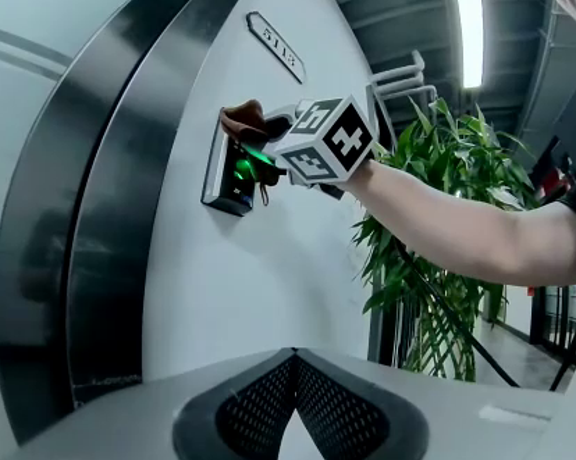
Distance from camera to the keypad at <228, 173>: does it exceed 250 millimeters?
Yes
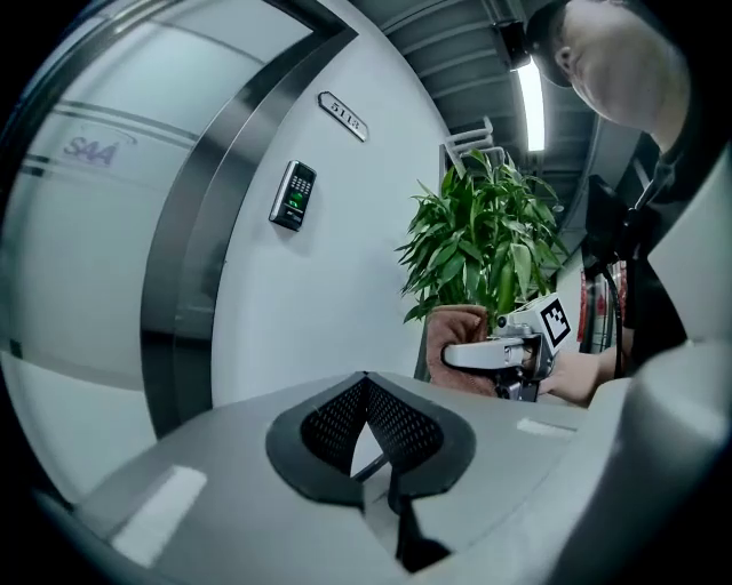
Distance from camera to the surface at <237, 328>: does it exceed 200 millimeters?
Yes
